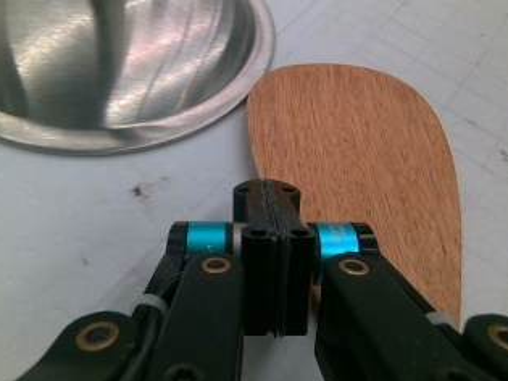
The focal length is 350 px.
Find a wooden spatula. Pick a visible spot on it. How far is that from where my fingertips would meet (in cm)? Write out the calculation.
Where the fingertips would meet: pixel (259, 216), depth ≈ 11.4 cm
Wooden spatula: pixel (349, 141), depth ≈ 11.7 cm
Forward = object depth − fingertip depth = 11.7 − 11.4 = 0.3 cm
Right of the fingertips ≈ 3.0 cm
Down from the fingertips ≈ -2.5 cm
Total distance = √(forward² + right² + down²) = √(0.3² + 3.0² + (-2.5)²) = 3.9 cm
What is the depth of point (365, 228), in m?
0.08
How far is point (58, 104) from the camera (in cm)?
12.4
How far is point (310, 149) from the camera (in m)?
0.11
